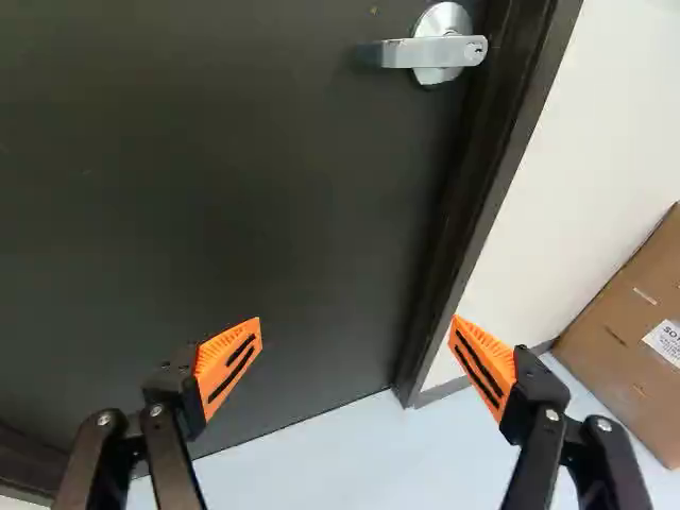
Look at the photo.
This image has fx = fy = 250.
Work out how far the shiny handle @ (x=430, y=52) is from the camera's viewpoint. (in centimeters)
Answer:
It's 25.8 centimeters away.
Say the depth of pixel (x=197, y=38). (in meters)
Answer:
0.257 meters from the camera.
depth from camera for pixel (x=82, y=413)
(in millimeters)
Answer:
Its depth is about 528 millimeters.
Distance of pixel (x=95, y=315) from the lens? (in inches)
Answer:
Somewhere near 16.2 inches.
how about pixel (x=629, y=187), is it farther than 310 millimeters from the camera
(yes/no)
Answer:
Yes
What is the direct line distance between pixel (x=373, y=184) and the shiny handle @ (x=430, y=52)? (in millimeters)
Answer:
The distance is about 182 millimeters.
